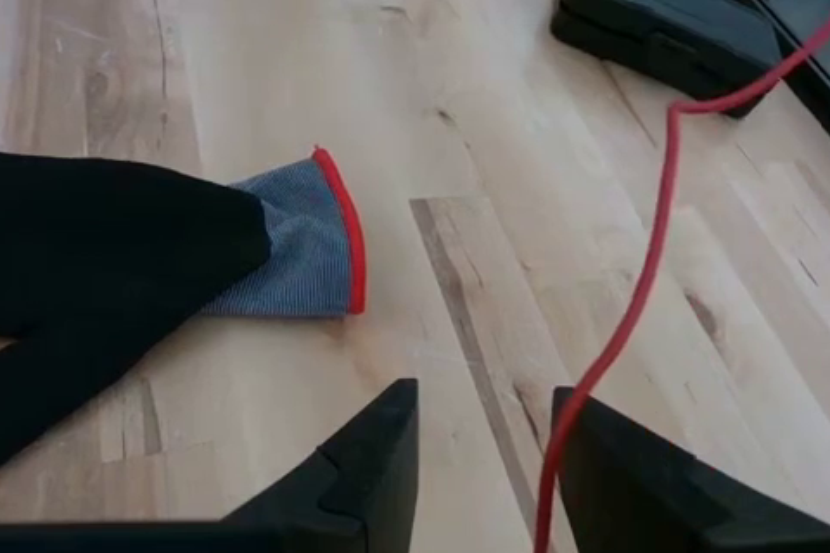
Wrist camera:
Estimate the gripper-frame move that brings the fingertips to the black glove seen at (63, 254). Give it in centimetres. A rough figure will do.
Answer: 14 left, 1 up, 9 forward
